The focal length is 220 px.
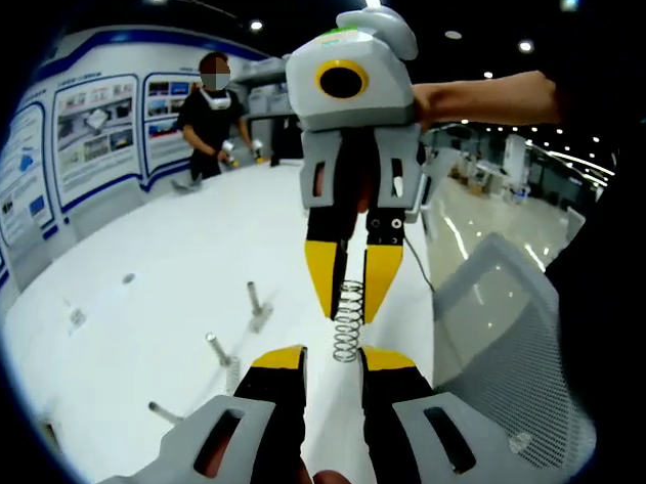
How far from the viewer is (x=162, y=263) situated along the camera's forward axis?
1.308 ft

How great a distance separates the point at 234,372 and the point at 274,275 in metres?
0.202

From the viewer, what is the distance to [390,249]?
113mm

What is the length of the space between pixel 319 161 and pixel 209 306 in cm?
29.7

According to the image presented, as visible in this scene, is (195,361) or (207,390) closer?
(207,390)

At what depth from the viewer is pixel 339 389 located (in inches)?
8.16

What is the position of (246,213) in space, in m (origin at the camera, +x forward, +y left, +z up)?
(0.659, 0.245, 0.092)

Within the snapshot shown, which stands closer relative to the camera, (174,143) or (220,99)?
(220,99)

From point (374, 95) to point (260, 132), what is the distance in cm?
336.7

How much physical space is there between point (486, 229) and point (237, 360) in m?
3.615

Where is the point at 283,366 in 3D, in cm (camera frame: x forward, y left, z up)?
(7.9, 1.7, -5.2)

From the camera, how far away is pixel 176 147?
1.826 meters

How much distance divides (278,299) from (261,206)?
1.490 ft

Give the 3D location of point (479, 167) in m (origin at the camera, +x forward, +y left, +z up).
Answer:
(4.270, -3.992, 1.942)

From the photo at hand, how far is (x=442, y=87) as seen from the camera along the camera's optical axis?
15.7 centimetres

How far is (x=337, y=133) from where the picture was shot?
0.137 meters

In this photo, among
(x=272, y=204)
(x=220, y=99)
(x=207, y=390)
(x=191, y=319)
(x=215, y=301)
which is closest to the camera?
(x=207, y=390)

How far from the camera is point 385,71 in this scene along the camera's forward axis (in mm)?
83

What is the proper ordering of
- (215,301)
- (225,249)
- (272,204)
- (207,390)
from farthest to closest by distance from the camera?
(272,204)
(225,249)
(215,301)
(207,390)

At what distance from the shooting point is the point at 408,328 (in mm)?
286

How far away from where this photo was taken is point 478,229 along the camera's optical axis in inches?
104.89

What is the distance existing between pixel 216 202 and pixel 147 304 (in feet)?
1.799

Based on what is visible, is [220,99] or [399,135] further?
[220,99]
